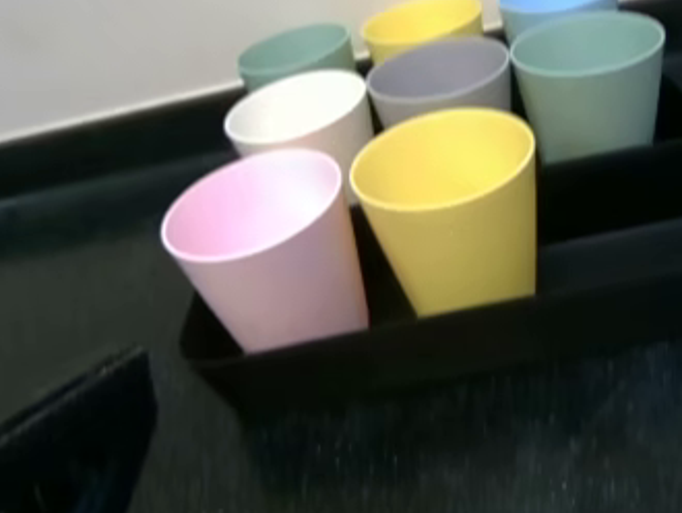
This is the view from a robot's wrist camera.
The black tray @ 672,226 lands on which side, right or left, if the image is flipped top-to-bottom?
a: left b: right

b

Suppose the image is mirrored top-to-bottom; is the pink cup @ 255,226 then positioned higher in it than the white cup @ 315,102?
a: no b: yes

b

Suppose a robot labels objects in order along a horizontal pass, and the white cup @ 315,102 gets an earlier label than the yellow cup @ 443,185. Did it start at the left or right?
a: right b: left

b

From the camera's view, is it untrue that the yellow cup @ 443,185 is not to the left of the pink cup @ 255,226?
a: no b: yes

a

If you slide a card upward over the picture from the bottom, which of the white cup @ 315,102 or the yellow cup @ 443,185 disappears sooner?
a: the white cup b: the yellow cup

b

